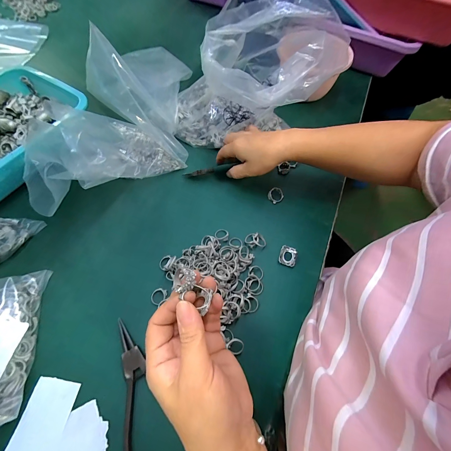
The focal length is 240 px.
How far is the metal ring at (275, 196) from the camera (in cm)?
41.8
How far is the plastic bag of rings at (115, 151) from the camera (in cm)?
37.3
